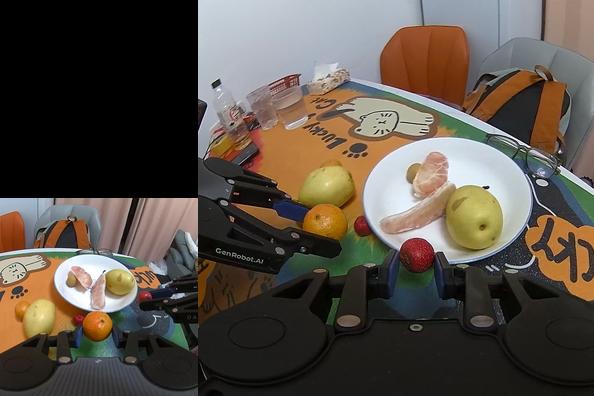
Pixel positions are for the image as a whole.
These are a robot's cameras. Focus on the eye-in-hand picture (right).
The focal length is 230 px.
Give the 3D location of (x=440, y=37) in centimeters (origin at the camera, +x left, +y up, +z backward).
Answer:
(-20.1, 79.2, -89.4)

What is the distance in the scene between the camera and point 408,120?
0.468 m

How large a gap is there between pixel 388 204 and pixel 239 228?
191 mm

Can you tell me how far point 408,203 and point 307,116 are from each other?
43.8 cm

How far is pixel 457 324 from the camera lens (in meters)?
0.055

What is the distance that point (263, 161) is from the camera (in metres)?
0.460

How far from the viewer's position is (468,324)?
5.4cm

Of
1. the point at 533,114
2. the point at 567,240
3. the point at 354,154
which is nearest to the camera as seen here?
the point at 567,240

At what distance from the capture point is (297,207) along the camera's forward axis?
208mm

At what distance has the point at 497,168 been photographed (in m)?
0.288

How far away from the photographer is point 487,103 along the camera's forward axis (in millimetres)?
597

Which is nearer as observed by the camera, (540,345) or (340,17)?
(540,345)

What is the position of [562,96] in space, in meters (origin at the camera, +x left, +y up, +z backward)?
(-0.440, 0.277, -0.443)

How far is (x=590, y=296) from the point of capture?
0.546 feet

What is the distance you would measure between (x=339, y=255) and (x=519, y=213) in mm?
217

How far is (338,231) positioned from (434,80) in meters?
1.078

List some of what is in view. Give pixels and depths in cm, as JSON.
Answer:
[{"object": "small round fruit", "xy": [413, 171], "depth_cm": 30.9}, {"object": "white plate", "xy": [473, 152], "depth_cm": 31.3}, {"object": "backpack", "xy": [519, 100], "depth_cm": 53.7}, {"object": "small red fruit", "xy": [417, 255], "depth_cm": 13.6}, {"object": "pear", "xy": [474, 216], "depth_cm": 19.8}, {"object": "table", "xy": [577, 219], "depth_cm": 23.8}]

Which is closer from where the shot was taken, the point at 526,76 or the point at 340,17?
the point at 526,76
